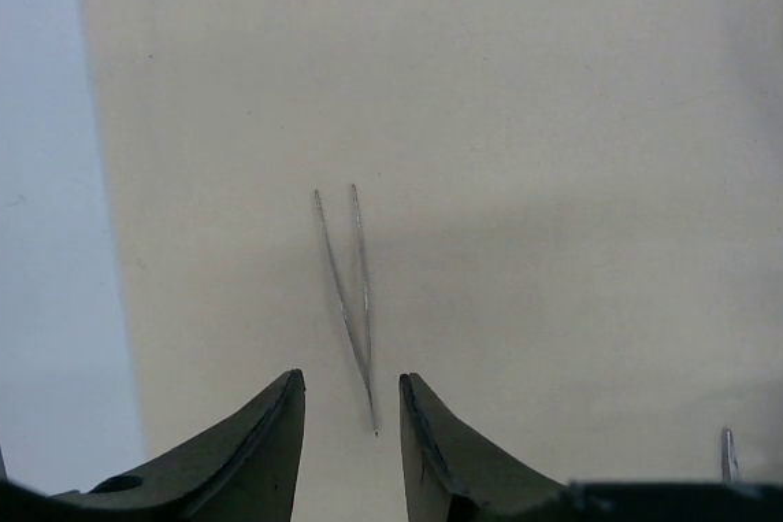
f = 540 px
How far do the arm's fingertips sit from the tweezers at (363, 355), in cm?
15.4 centimetres
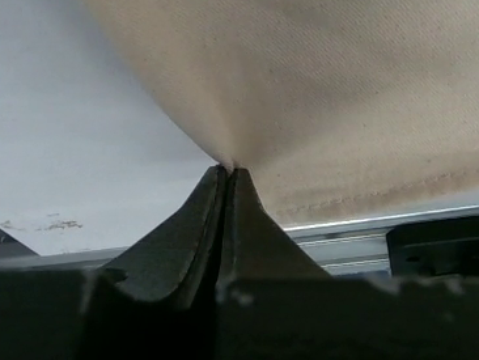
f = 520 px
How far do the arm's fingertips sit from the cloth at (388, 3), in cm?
6.5 centimetres
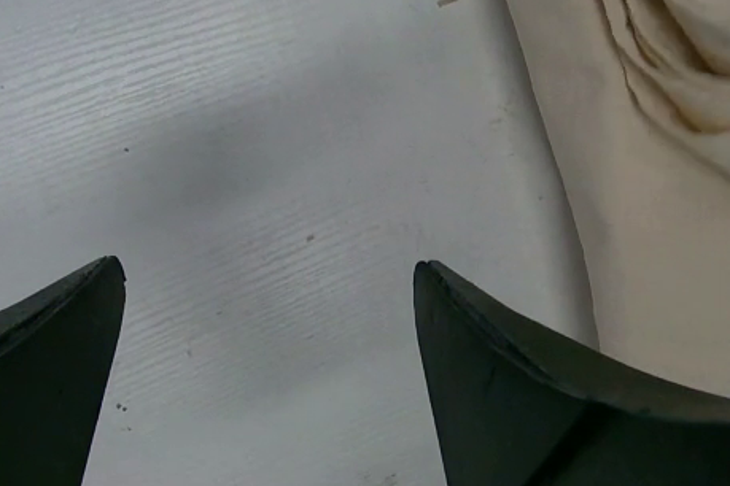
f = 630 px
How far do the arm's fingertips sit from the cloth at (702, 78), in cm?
18.9 centimetres
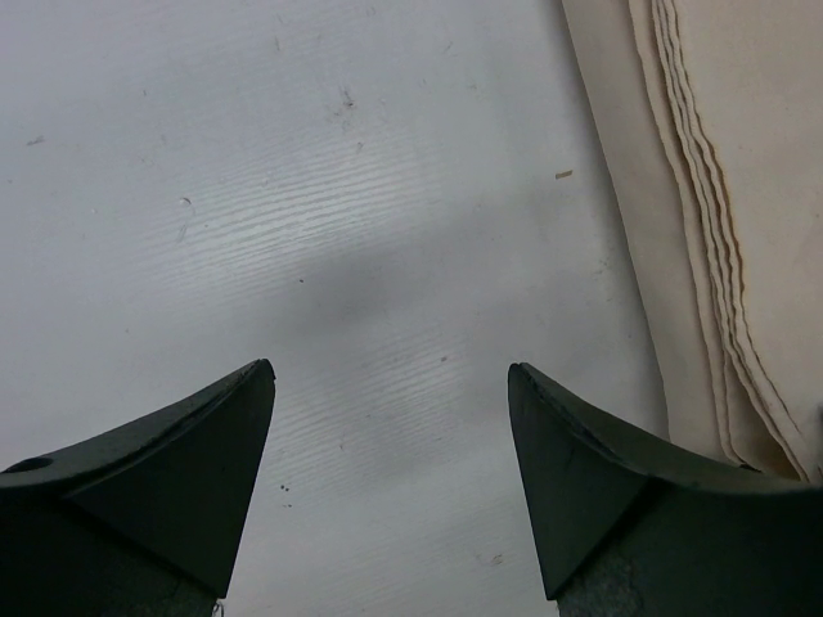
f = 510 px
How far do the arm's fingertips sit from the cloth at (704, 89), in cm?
18.3 centimetres
